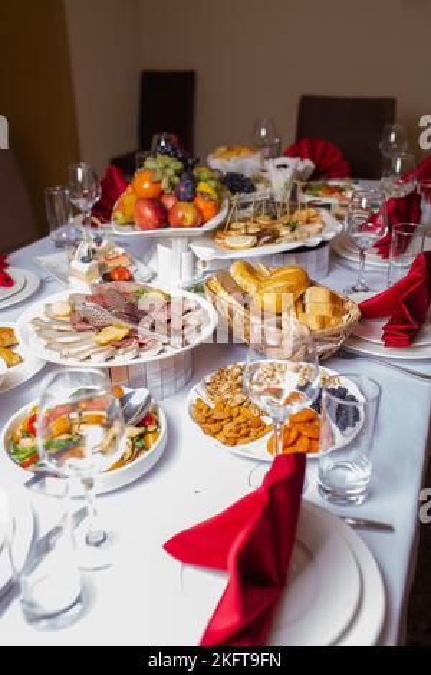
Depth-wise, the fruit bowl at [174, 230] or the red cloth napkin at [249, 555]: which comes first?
red cloth napkin
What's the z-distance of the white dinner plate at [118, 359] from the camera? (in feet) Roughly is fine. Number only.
4
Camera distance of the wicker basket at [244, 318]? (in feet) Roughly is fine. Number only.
5
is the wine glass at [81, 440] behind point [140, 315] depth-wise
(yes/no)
no
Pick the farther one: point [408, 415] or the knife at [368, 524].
point [408, 415]
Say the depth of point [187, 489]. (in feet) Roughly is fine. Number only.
4
